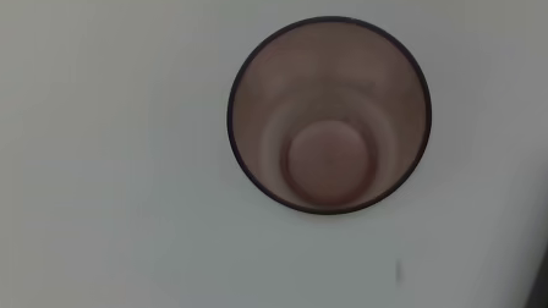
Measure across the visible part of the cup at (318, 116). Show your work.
Actual size ~ 6.9 cm
Opposite edges: (228, 116), (429, 116)
Apparent size = 429 - 228 = 201 px
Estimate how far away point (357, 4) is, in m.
0.352
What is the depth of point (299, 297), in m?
0.348
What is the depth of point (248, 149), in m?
0.275
